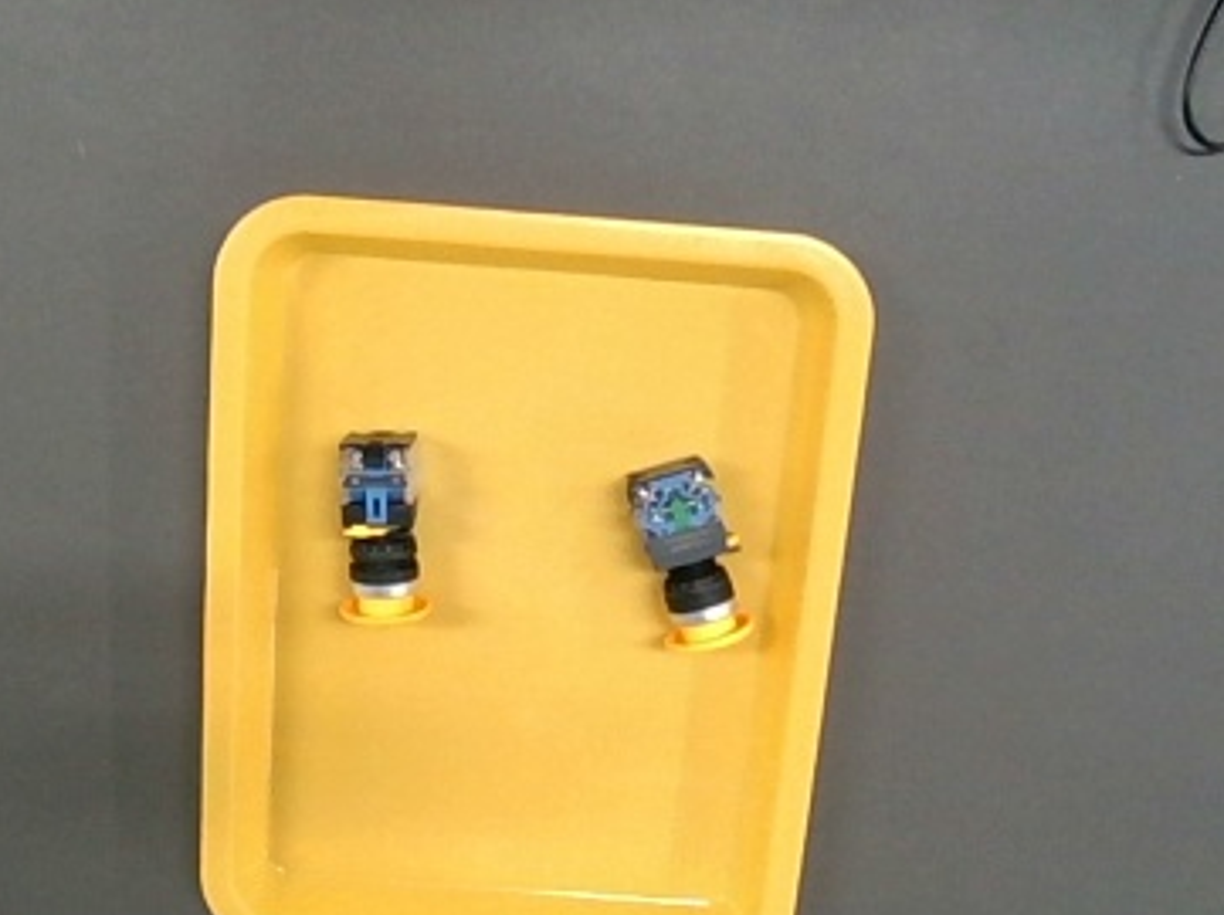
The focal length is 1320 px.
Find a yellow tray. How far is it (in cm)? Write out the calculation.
Location: (503, 784)
Edges: (206, 568), (832, 616)
Apparent size = sqrt((832 - 206)^2 + (616 - 568)^2) = 628 px
True size ≈ 26.2 cm
Depth = focal length * true size / apparent size = 1320 * 26.2 / 628 = 55.1 cm
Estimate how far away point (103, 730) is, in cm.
59.8
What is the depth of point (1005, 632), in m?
0.578
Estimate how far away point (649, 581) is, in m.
0.575
